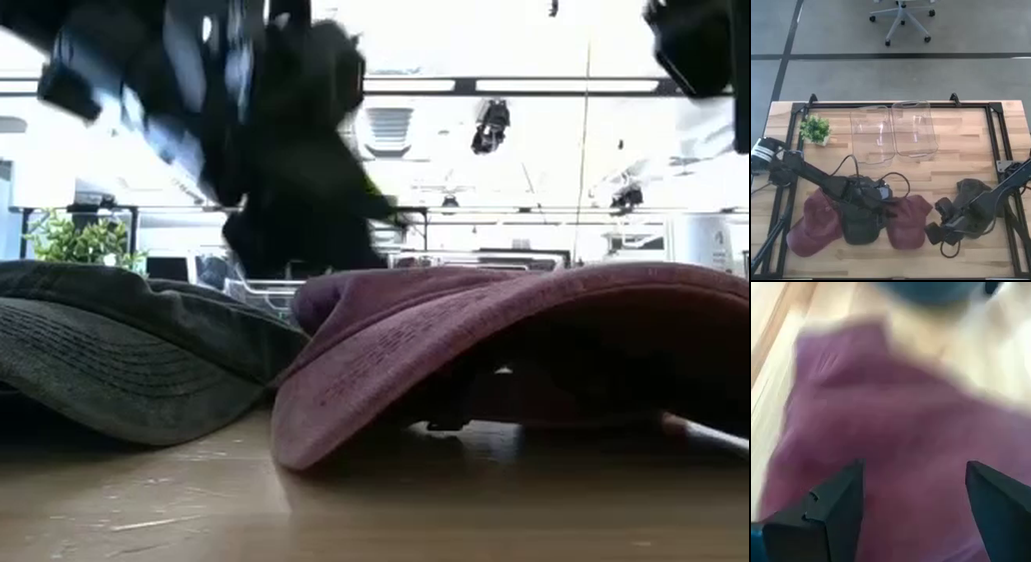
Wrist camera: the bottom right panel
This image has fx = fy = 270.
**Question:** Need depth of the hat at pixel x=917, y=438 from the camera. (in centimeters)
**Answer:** 18.0 cm.

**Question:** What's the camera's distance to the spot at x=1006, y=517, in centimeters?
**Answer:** 7.6 cm.

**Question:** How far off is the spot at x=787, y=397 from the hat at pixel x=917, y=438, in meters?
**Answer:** 0.090 m.

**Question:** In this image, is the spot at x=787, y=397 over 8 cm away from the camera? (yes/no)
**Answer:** Yes.

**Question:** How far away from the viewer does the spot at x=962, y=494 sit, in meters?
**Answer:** 0.172 m.

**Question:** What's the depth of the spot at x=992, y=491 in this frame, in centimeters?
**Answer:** 8.3 cm.

